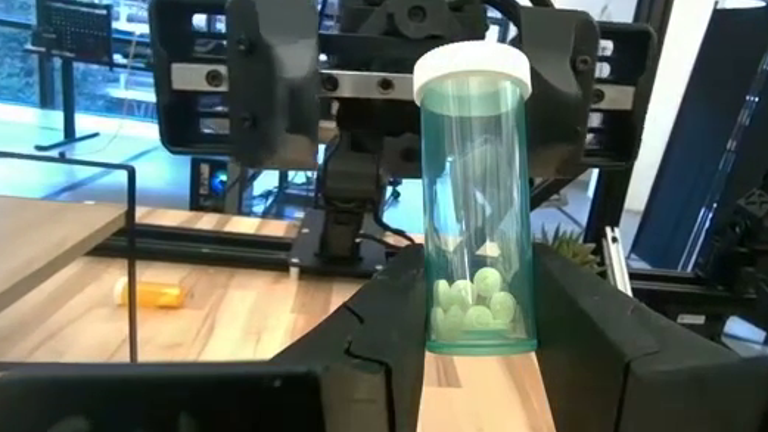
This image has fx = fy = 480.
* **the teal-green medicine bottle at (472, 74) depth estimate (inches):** 4
